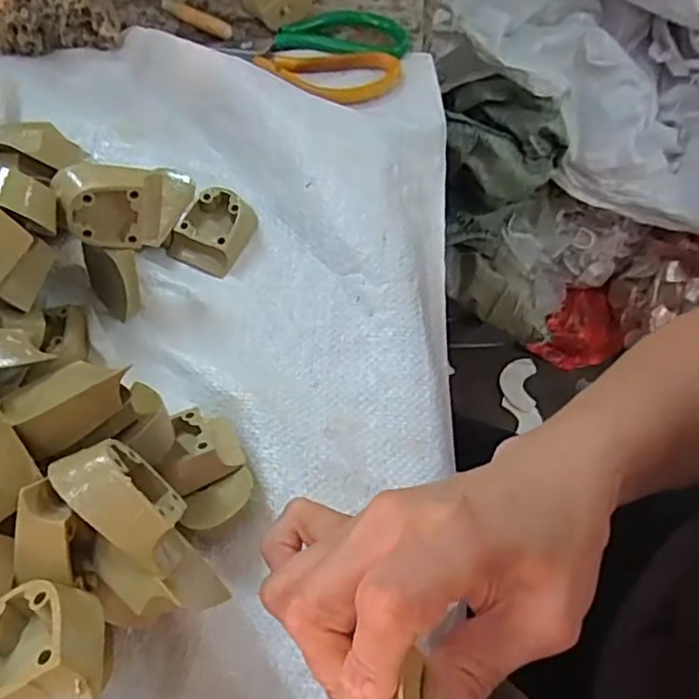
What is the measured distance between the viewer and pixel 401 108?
0.474m

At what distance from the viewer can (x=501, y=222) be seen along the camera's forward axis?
104.6 cm

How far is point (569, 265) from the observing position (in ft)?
3.877

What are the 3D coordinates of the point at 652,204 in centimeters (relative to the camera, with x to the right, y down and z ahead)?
(45.7, -21.8, 106.9)

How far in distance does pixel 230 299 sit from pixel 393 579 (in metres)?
0.246

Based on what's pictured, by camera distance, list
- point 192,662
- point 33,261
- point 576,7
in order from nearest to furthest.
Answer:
point 192,662 → point 33,261 → point 576,7

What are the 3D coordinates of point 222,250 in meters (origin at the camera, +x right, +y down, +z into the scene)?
(-0.078, -0.059, 0.391)

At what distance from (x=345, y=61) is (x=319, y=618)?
43.7cm

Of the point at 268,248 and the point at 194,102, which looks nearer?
the point at 268,248

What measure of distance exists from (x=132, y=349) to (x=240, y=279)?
0.081 metres

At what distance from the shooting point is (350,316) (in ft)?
1.240

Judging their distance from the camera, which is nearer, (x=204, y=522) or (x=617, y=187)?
(x=204, y=522)

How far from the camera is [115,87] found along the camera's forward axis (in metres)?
0.493

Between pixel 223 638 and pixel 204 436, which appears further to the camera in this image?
pixel 204 436

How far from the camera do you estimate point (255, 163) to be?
1.423ft

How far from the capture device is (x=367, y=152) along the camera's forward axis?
431 mm

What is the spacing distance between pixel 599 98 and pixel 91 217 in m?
0.912

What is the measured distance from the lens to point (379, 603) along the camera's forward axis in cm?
16.7

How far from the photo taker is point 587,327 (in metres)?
1.219

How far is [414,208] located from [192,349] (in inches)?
6.83

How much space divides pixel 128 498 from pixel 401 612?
0.101 metres

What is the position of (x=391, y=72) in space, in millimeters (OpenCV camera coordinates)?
(29, -203, 504)

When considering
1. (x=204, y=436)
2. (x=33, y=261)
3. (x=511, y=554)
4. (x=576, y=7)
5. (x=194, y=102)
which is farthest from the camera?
(x=576, y=7)
